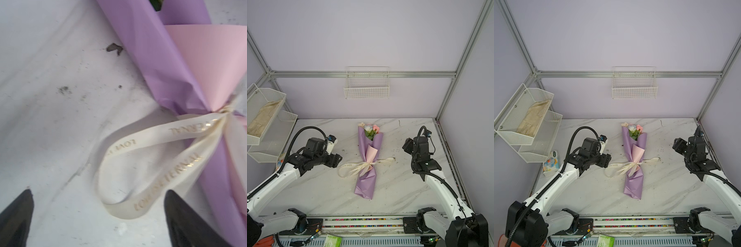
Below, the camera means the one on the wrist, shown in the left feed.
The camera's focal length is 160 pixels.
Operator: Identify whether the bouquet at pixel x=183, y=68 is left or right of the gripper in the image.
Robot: right
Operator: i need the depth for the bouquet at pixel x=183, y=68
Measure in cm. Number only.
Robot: 20.2
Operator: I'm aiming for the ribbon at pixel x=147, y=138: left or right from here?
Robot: right
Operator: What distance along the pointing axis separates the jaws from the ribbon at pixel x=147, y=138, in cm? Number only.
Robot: 14.5
